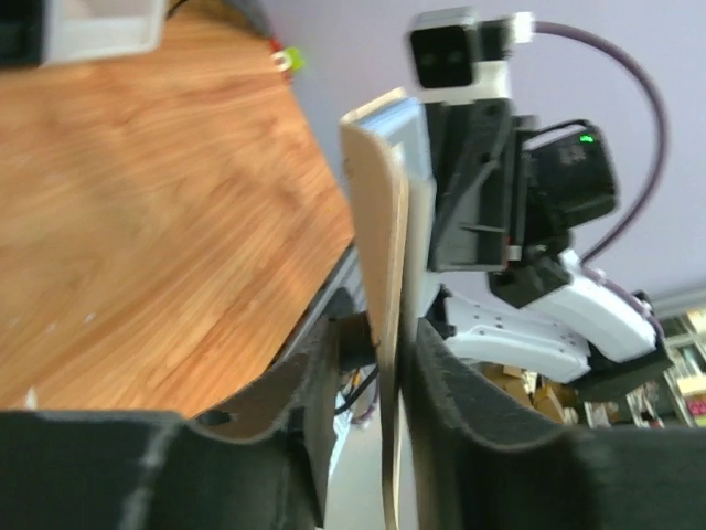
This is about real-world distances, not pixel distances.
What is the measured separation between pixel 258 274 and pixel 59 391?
23.3 centimetres

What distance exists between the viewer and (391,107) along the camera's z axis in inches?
7.96

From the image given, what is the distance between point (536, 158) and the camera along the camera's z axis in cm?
34.5

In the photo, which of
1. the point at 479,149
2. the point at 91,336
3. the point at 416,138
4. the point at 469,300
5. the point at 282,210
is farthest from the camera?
the point at 282,210

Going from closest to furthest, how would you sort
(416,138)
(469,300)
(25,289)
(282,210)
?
(416,138) < (25,289) < (469,300) < (282,210)

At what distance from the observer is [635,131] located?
0.649m

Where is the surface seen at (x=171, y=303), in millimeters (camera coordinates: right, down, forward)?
(-144, 30, 387)

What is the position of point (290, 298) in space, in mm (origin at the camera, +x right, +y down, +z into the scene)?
(-69, 38, 540)

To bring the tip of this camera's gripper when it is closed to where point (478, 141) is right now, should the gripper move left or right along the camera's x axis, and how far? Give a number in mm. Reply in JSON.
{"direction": "right", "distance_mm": 64}

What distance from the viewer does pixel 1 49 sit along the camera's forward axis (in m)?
0.289

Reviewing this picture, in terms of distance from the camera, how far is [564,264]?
426 millimetres

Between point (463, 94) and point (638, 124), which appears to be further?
point (638, 124)

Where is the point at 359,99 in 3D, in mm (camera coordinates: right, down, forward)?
(10, -256, 743)

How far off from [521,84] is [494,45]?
1.407 ft

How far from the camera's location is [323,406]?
0.099m

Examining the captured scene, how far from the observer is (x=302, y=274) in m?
0.578

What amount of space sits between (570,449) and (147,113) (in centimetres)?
46.4

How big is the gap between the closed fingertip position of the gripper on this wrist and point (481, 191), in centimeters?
15.8

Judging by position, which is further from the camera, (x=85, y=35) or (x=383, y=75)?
(x=383, y=75)

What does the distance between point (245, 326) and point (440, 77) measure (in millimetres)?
283

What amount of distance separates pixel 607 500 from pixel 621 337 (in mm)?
532

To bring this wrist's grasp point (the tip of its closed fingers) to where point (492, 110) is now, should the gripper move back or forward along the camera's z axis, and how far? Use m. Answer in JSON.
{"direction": "forward", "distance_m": 0.127}

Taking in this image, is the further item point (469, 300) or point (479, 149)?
point (469, 300)

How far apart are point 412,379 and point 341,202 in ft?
2.110

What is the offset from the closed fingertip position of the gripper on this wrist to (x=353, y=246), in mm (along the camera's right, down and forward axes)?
(-5, -47, 588)

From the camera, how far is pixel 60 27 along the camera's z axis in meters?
0.313

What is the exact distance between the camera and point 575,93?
0.650 meters
